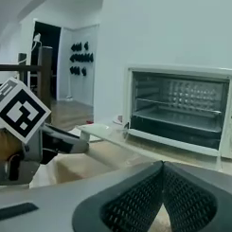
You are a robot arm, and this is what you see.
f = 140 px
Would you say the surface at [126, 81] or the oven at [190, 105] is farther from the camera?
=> the oven at [190, 105]
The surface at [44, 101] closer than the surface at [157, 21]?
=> no
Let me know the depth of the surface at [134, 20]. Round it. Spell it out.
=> eighty-one centimetres
